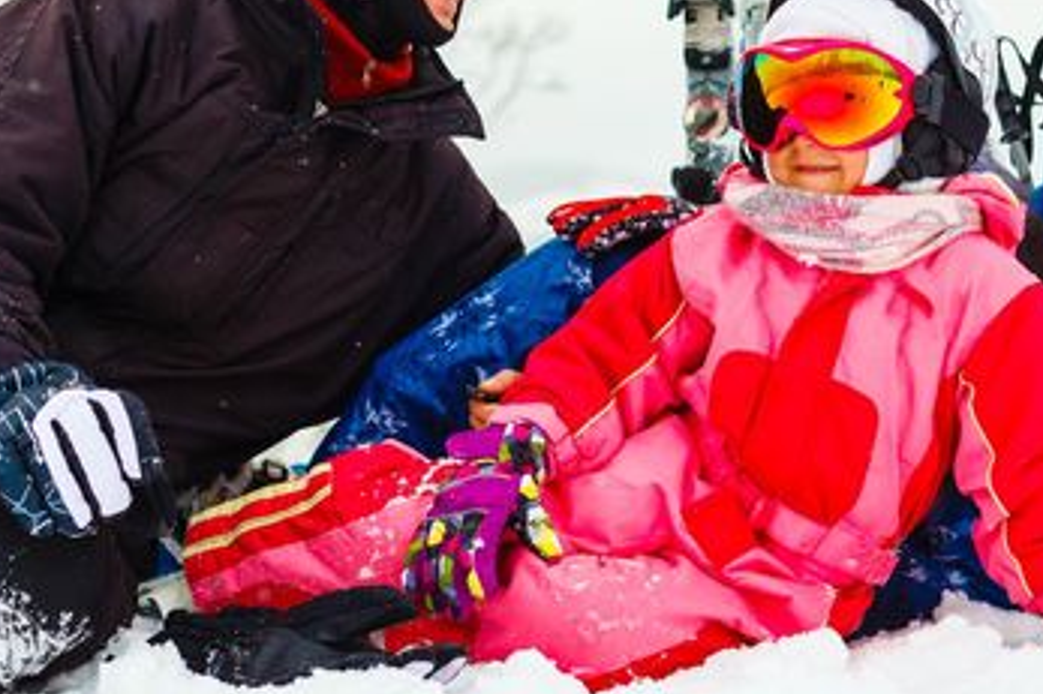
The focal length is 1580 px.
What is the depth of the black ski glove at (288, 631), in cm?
202.1
